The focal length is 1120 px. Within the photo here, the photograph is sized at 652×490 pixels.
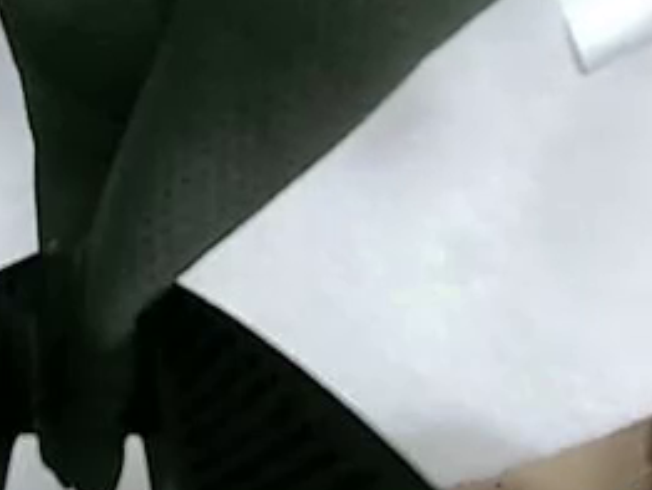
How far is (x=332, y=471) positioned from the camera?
10.0cm

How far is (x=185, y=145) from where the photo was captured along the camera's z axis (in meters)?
0.124

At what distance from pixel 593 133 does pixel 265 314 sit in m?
0.057

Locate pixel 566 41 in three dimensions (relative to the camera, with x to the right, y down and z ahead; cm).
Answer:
(3.4, -3.0, 16.9)

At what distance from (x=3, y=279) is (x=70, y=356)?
1.2 centimetres

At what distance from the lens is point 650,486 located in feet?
0.705

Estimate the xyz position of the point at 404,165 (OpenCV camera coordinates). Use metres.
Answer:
(0.012, -0.012, 0.175)

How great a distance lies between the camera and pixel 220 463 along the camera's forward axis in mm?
101

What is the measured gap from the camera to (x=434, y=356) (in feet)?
0.633

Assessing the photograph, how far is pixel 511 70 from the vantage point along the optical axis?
6.68 inches

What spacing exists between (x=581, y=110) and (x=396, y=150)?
2.7 cm

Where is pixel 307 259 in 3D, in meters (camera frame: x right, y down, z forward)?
(-0.003, 0.002, 0.181)

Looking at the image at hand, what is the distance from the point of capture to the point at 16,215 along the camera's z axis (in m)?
0.169

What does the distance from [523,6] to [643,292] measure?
0.054 meters

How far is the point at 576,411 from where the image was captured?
20.2 cm

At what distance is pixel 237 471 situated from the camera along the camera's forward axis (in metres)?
0.100

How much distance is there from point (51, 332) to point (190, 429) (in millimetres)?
25

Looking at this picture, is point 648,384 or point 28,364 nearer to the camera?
point 28,364

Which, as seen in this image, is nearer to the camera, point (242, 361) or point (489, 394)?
point (242, 361)

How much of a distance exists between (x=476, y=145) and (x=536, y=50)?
17 millimetres
